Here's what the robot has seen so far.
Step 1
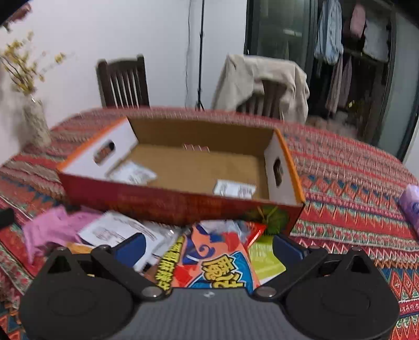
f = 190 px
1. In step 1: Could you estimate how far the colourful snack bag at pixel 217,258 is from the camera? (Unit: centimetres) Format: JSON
{"value_cm": 13.9}
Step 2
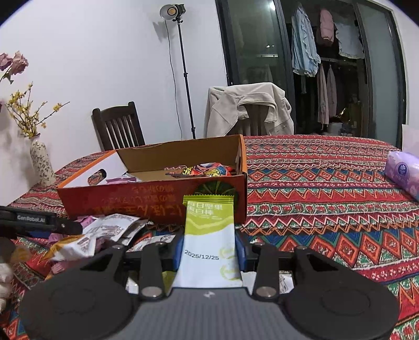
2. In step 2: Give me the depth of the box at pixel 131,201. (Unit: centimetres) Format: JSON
{"value_cm": 25.2}
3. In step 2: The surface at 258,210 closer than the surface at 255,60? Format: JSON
{"value": true}
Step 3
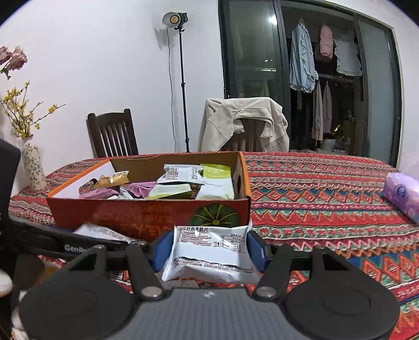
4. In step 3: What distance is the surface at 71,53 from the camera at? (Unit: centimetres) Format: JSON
{"value_cm": 59.8}
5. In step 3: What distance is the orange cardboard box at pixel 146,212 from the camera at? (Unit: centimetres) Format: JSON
{"value_cm": 22.1}
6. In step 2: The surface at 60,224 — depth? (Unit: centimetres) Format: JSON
{"value_cm": 17.4}
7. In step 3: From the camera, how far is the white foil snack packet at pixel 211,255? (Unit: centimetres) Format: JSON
{"value_cm": 12.5}
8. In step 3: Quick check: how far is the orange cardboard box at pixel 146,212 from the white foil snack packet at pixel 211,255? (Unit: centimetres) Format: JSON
{"value_cm": 12.3}
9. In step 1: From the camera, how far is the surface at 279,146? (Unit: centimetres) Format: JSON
{"value_cm": 30.9}
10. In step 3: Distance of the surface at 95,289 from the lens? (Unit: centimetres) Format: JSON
{"value_cm": 4.9}
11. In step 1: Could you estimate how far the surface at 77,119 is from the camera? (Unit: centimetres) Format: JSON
{"value_cm": 61.1}
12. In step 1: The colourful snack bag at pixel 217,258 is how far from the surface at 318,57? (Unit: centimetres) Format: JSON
{"value_cm": 269.2}
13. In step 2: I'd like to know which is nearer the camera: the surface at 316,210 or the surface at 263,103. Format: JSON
{"value": "surface at 316,210"}
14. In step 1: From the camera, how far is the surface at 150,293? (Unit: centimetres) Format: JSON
{"value_cm": 5.4}
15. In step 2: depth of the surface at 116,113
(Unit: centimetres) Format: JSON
{"value_cm": 101.5}
